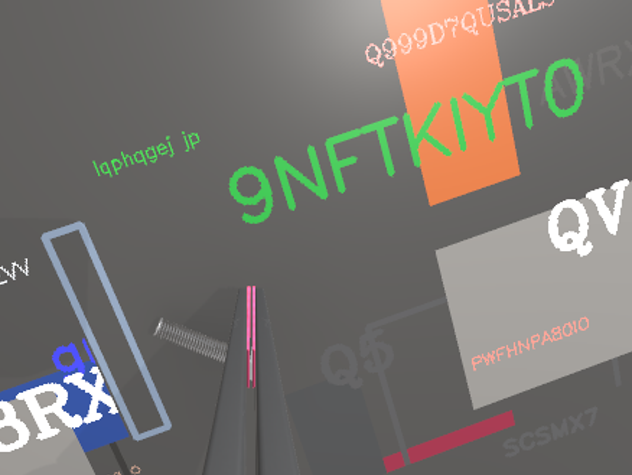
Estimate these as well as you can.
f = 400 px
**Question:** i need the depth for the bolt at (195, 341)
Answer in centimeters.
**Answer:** About 12.2 centimetres.

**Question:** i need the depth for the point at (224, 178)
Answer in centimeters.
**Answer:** About 11.8 centimetres.

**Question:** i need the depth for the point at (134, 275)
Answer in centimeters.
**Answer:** About 11.9 centimetres.

